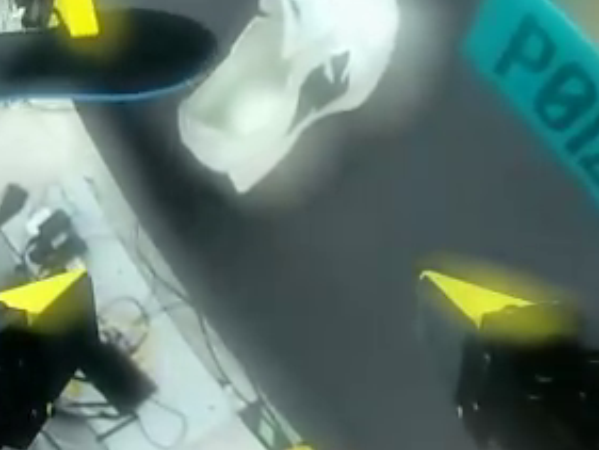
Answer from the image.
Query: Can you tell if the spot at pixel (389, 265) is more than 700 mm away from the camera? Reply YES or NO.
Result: NO
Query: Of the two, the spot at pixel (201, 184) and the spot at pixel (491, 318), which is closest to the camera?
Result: the spot at pixel (491, 318)
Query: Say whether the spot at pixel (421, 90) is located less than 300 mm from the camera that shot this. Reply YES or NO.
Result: NO
